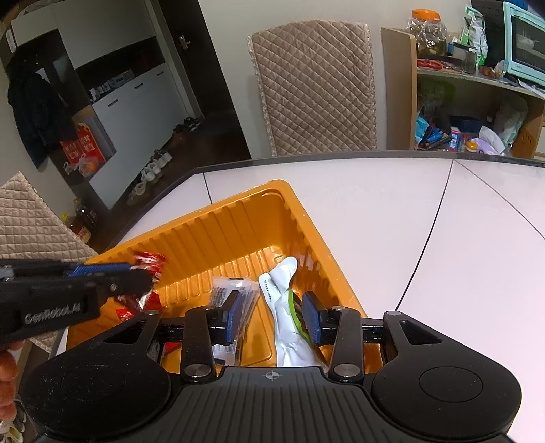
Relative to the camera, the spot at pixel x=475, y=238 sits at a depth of 0.227 m.
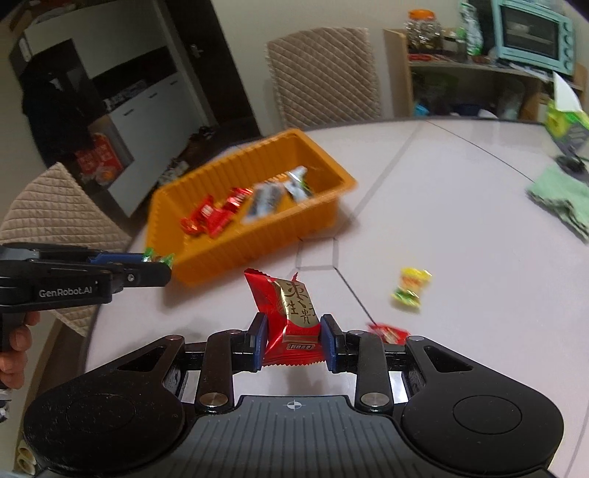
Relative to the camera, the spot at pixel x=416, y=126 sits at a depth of 0.483 m.
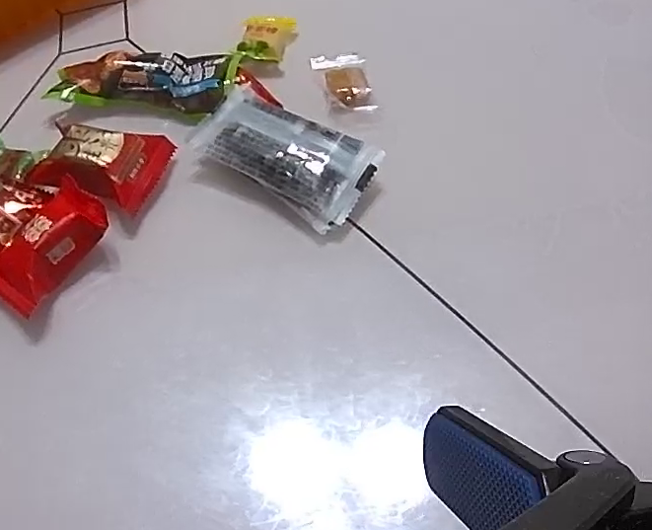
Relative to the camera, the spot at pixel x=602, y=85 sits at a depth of 0.403 m.
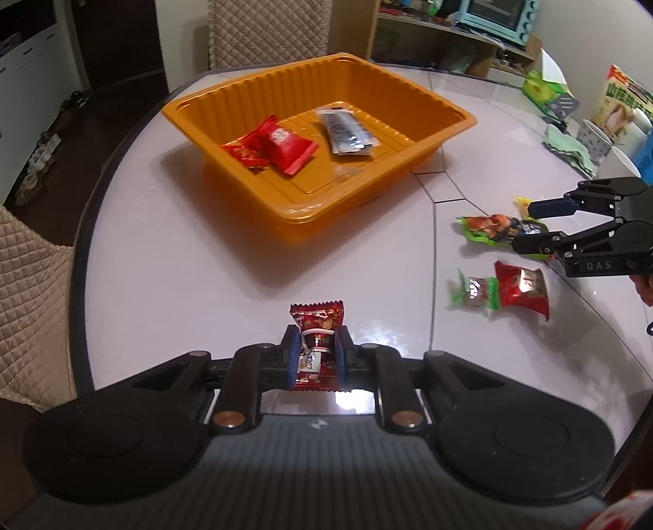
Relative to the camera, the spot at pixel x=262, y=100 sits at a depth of 0.315 m.
